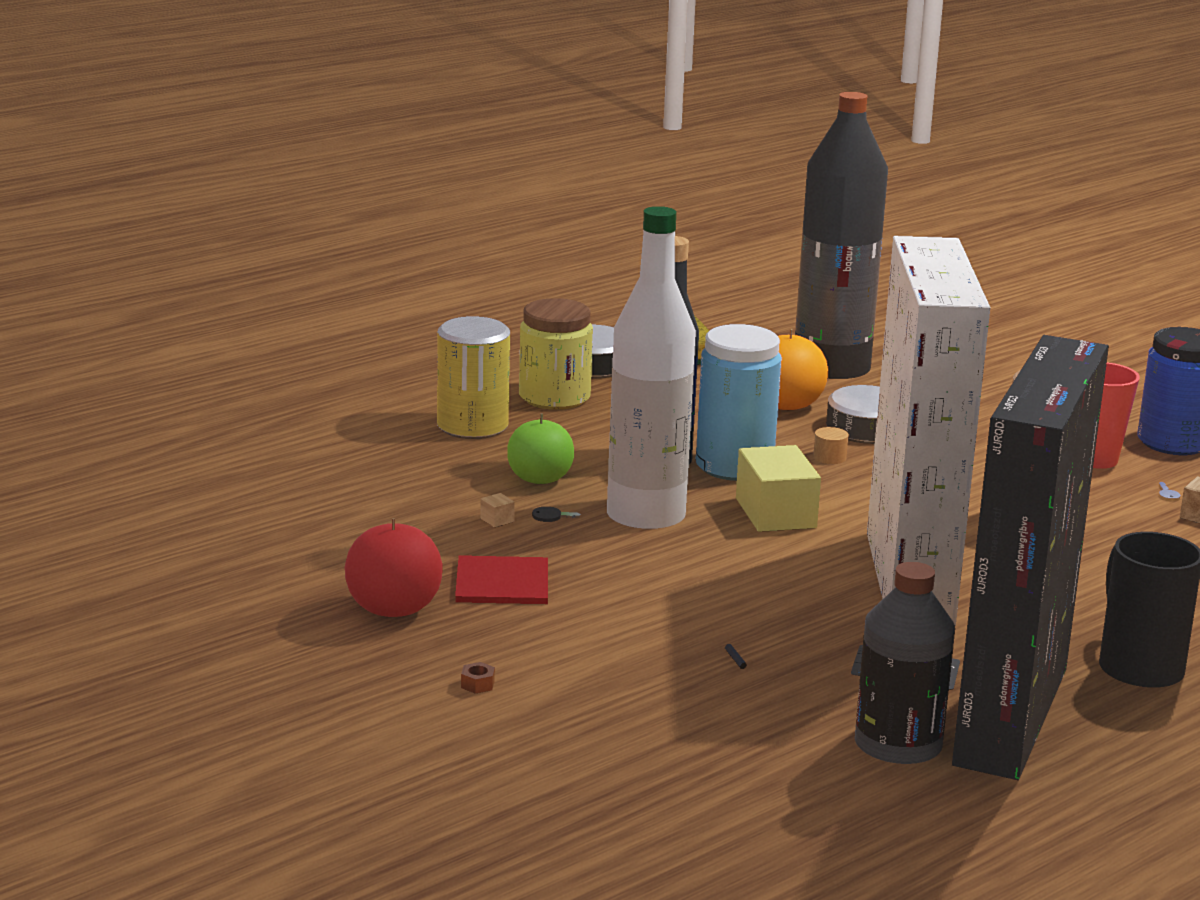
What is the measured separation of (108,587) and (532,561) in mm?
377

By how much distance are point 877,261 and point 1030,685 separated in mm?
864

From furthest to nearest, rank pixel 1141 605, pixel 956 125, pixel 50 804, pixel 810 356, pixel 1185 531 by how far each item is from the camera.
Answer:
1. pixel 956 125
2. pixel 810 356
3. pixel 1185 531
4. pixel 1141 605
5. pixel 50 804

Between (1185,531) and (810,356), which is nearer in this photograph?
(1185,531)

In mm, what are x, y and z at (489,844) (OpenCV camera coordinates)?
(-80, 285, 1626)

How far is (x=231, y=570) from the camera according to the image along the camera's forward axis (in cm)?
201.7

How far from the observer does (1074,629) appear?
196.7cm

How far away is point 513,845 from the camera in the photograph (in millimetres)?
1626

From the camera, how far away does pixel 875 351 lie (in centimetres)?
258.8

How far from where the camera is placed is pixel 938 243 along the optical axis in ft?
6.564

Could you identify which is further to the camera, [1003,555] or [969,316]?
[969,316]

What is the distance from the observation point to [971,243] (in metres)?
2.975

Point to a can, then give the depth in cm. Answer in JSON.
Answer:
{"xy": [473, 377], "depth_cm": 228.0}

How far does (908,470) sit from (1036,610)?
26.2 centimetres

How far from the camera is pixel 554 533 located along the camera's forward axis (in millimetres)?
2111

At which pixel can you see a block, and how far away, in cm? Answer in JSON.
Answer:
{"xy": [778, 488], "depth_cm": 211.4}

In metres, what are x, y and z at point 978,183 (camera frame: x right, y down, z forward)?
(0.545, -0.383, 3.236)

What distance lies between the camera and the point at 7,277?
8.925 feet

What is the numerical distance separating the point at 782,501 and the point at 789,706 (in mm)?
336
